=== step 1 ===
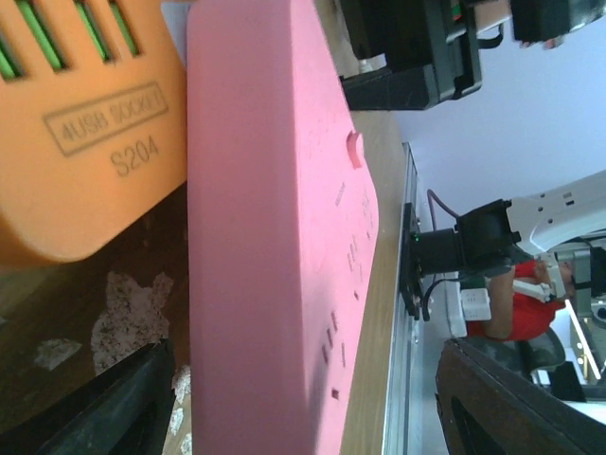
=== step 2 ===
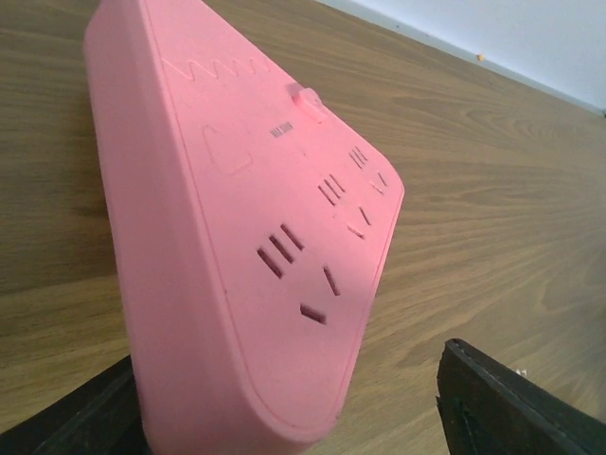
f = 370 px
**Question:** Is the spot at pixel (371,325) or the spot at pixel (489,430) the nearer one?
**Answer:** spot at pixel (489,430)

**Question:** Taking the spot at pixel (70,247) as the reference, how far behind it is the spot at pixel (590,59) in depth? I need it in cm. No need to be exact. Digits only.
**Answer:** 32

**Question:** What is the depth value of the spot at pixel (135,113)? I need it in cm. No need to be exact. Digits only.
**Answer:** 7

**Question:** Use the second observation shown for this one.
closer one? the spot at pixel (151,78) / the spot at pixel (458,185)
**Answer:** spot at pixel (151,78)

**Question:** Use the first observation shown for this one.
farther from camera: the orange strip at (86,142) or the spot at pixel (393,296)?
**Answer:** spot at pixel (393,296)

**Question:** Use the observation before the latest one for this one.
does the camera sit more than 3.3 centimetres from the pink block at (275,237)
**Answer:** Yep

